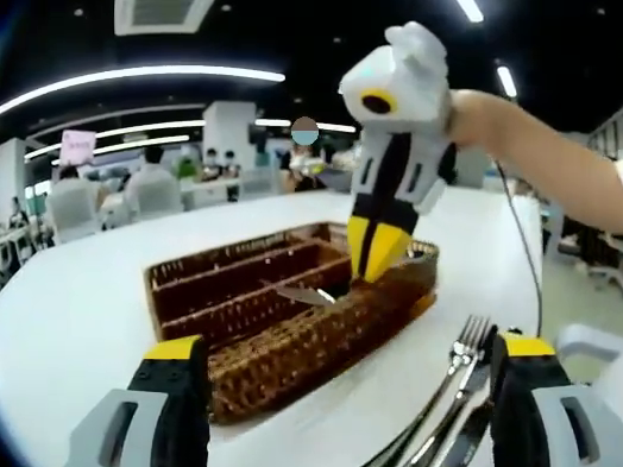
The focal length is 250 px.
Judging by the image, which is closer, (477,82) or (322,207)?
(322,207)

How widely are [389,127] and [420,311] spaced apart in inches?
7.02

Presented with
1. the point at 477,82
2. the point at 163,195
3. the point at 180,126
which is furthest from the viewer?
the point at 180,126

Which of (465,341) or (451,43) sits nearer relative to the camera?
(465,341)

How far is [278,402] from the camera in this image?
13.9 cm

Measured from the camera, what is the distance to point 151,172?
1813 mm

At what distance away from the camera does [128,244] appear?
0.531 metres

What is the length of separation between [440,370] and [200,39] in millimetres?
3300

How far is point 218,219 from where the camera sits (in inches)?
29.39

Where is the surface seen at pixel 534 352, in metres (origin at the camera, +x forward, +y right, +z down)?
(0.061, 0.087, 0.048)

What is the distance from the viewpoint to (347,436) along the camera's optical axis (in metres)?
0.109

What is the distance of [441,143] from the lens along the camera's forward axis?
159 millimetres

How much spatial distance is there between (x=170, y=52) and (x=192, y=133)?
1555 mm

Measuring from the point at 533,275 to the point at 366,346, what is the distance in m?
0.282

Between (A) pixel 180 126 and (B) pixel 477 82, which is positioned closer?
(B) pixel 477 82

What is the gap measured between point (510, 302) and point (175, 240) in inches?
25.40

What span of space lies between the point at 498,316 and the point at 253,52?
3526 mm

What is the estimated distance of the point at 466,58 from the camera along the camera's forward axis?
2262 millimetres

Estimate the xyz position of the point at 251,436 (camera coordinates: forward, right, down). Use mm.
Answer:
(111, -40, 120)

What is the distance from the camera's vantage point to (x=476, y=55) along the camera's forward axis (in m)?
2.113

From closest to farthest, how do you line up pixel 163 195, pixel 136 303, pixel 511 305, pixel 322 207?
pixel 511 305 → pixel 136 303 → pixel 322 207 → pixel 163 195

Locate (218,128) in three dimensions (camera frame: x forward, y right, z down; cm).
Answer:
(337.2, -143.5, -155.5)

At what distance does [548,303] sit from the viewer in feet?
3.349
